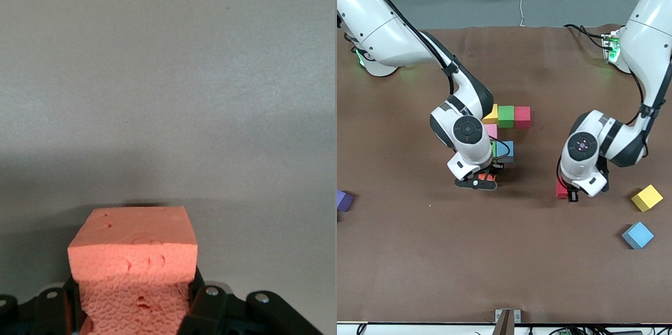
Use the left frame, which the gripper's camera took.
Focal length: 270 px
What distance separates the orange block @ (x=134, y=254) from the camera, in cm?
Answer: 11.6
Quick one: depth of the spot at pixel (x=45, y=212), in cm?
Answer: 20.8
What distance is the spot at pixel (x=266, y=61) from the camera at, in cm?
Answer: 19.3
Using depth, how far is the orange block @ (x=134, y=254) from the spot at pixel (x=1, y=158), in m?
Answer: 0.148
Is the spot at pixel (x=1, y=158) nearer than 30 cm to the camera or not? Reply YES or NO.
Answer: YES
